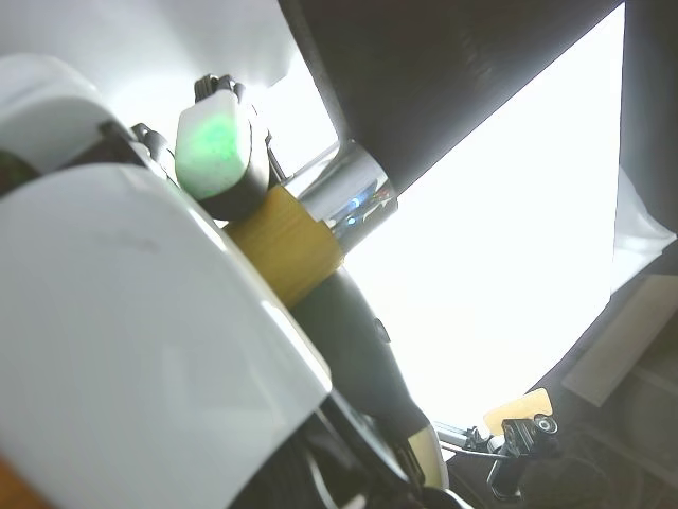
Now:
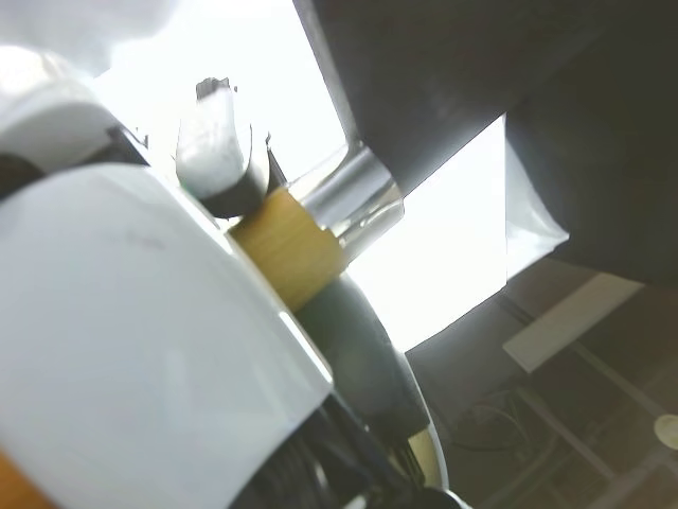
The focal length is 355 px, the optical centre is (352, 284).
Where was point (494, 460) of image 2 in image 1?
out of view
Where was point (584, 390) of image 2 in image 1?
[662, 417]
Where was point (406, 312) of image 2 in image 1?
[523, 348]
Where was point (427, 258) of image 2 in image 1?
[546, 281]
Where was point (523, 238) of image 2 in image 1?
[631, 246]
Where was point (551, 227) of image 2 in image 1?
[658, 229]
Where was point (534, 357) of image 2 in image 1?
[600, 390]
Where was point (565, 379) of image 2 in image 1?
[636, 407]
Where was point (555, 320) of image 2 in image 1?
[608, 345]
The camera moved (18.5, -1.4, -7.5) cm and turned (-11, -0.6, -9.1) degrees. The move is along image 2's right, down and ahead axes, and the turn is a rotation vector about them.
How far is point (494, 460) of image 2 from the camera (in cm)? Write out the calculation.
In image 1: out of view, so can't triangulate
Estimated depth ~ 187.1 cm
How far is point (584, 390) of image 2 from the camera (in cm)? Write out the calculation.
In image 1: (662, 417)
Lens distortion: too large to triangulate
Estimated depth ~ 178.0 cm
